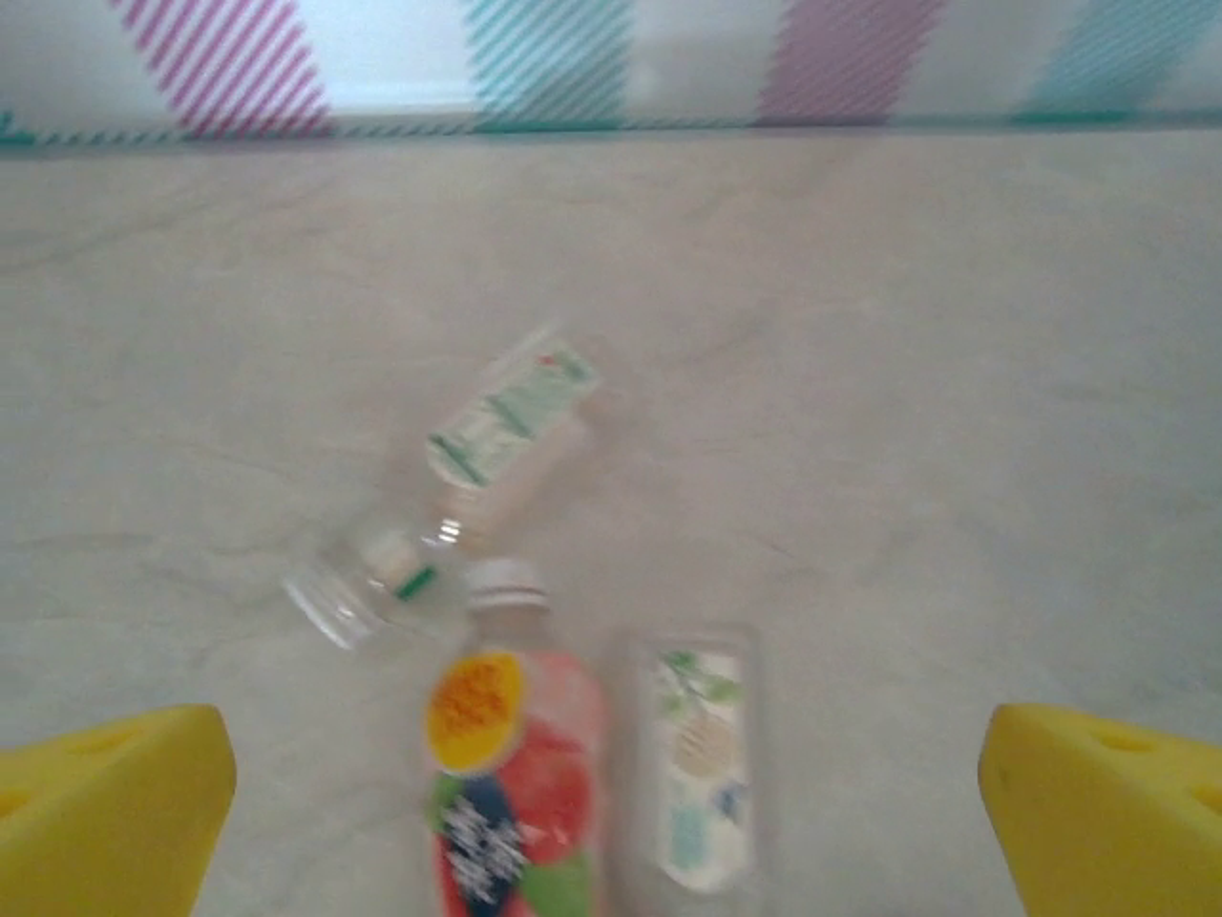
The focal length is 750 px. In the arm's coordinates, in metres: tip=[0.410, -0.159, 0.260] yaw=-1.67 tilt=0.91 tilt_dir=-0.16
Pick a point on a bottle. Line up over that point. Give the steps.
Bottle: at (516, 721)
Where the gripper would land: (561, 794)
Gap right in the image ≈ -0.015 m
Gap up in the image ≈ 0.023 m
Image right, in the arm's axes = (cos(yaw), sin(yaw)) = (cos(-1.67), sin(-1.67)) = (-0.099, -0.995)
Image up, in the arm's axes = (-sin(yaw), cos(yaw)) = (0.995, -0.099)
Move = gap right × image right + gap up × image up = -0.015 × (-0.099, -0.995) + 0.023 × (0.995, -0.099) = (0.024, 0.013) m
Target = tip + move = (0.410, -0.159) + (0.024, 0.013) = (0.434, -0.146) m
Distance to move = √(0.024² + 0.013²) = 0.027 m
Lined up already (within 0.02 m)? 0.027 ≥ 0.02, so no
